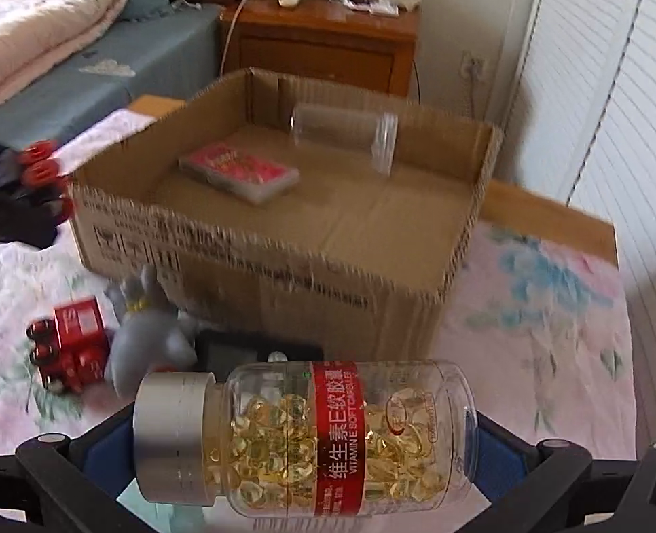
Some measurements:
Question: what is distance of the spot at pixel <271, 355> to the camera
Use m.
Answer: 0.260 meters

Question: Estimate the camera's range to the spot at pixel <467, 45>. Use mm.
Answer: 1421 millimeters

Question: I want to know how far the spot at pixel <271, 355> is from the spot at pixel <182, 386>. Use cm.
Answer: 14.9 centimeters

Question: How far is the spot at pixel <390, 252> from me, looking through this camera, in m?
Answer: 0.359 meters

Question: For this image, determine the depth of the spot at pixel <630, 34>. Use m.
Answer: 0.591 meters

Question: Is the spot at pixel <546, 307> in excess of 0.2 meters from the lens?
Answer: yep

